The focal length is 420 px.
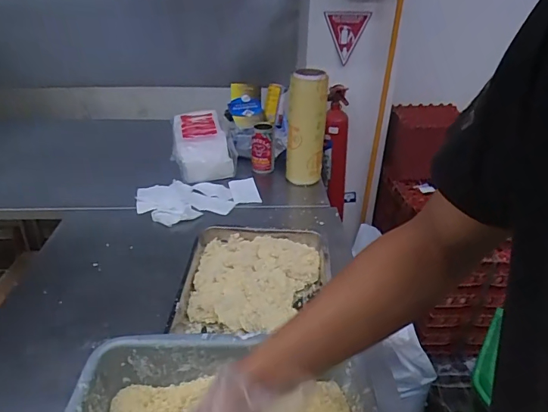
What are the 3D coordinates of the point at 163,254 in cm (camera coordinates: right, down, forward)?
(-24.7, 10.8, 94.0)

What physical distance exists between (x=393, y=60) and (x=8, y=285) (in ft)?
5.714

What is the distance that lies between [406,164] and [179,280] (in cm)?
120.0

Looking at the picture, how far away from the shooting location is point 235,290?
0.790 meters

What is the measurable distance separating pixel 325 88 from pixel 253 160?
12.80 inches

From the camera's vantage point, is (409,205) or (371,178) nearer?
(409,205)

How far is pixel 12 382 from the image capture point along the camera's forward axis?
0.647 metres

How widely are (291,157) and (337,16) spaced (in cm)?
65.6

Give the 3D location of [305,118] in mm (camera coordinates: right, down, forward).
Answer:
(86, -238, 1144)

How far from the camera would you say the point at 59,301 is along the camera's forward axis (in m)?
0.791

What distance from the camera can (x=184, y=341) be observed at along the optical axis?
0.535 meters

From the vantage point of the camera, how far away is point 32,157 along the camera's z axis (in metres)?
1.374

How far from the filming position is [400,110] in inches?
70.51

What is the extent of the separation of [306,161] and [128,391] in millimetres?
785

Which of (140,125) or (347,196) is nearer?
(140,125)

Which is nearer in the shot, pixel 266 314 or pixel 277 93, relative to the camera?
pixel 266 314

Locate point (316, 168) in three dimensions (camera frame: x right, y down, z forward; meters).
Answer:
(0.123, -0.108, 1.208)

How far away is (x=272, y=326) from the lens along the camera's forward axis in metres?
0.734

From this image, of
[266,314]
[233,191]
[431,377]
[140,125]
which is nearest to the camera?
[266,314]

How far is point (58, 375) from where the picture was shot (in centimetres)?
66.3

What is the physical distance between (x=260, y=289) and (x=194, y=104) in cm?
152.9

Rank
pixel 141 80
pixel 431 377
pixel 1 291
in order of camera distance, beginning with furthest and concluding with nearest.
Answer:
pixel 141 80, pixel 1 291, pixel 431 377

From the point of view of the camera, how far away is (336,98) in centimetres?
160.8
